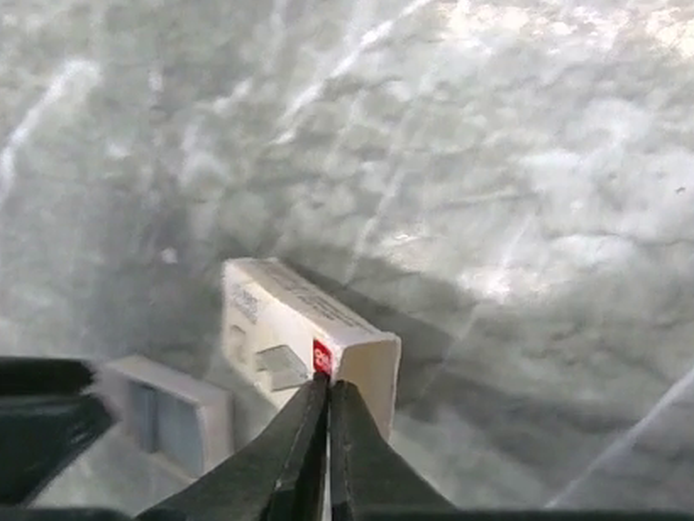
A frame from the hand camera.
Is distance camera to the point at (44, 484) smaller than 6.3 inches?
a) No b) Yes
a) No
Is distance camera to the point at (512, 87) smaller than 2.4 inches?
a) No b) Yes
a) No
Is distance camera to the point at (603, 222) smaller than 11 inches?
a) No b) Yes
b) Yes
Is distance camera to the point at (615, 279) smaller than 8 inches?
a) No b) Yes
b) Yes
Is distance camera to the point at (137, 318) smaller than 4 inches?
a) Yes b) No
b) No
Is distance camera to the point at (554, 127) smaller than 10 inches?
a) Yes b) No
a) Yes
